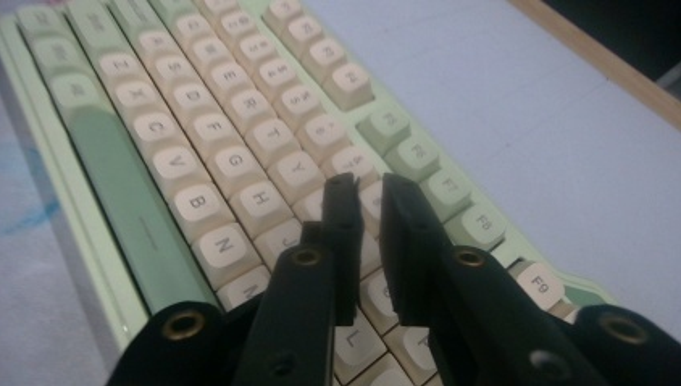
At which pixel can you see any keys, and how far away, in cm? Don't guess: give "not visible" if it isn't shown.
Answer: [199, 176], 13 cm
